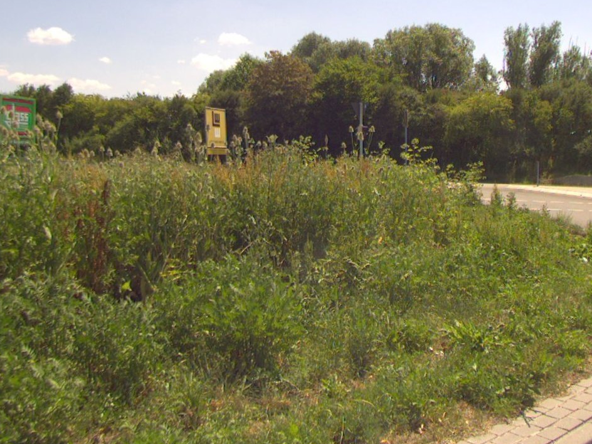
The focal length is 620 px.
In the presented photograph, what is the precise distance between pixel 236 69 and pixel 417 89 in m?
21.9

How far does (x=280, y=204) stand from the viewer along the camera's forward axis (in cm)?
658

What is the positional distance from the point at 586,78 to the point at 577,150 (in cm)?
1301

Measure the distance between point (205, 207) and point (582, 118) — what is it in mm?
50473

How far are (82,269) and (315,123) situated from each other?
50165 mm

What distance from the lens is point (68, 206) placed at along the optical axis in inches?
192

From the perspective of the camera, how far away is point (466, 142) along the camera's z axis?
5129 cm

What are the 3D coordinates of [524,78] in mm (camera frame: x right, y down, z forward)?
(22379, -13516, 59953)

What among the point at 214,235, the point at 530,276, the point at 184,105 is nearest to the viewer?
the point at 214,235

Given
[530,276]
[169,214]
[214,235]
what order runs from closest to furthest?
[169,214]
[214,235]
[530,276]

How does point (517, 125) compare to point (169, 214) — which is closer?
point (169, 214)

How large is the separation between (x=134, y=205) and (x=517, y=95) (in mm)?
49687

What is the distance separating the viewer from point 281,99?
54.8 meters

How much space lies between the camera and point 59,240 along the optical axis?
5009 millimetres

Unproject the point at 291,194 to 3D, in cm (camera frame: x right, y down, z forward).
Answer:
(-5, -30, 688)

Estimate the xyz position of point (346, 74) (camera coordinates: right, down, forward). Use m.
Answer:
(4.21, -11.81, 51.31)

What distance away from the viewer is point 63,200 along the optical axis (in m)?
4.90

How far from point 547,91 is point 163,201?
5385 cm

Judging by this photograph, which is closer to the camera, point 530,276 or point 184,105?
point 530,276

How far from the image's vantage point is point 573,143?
163 feet

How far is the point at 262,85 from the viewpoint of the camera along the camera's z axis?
54.2 m

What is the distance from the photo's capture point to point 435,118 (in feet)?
168

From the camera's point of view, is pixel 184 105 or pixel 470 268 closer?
pixel 470 268
